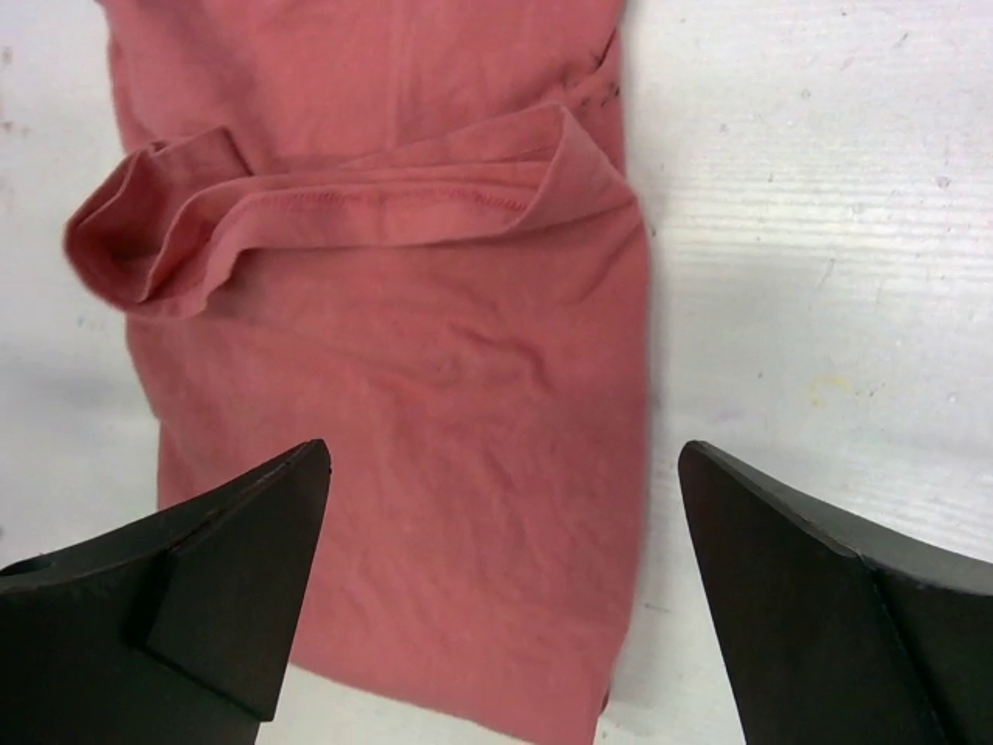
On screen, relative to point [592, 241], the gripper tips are lower.
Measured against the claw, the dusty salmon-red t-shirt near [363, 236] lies left.
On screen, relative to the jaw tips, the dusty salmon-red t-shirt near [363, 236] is higher.
